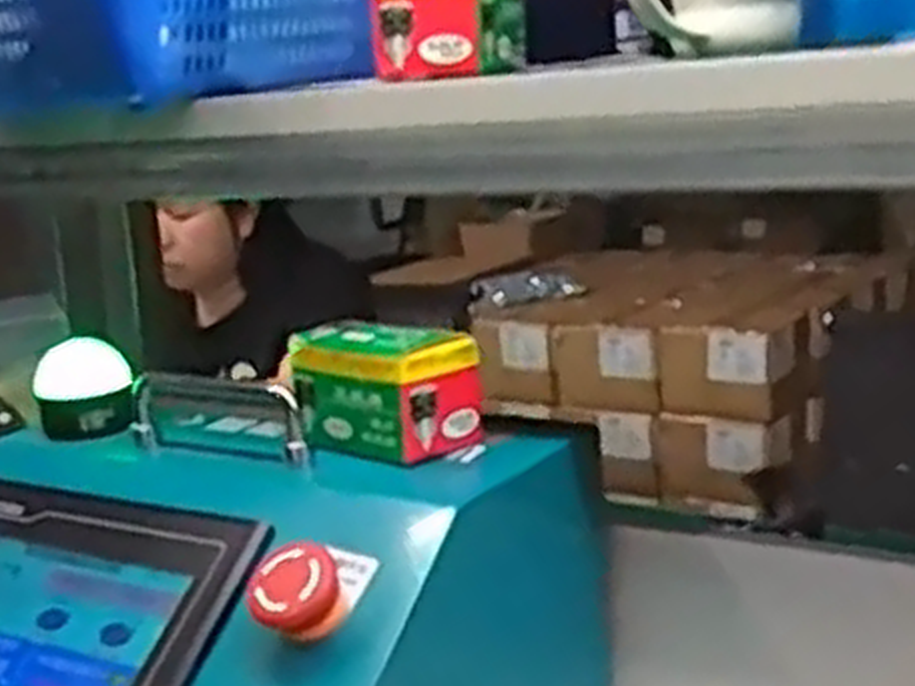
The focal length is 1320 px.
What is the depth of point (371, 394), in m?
0.603
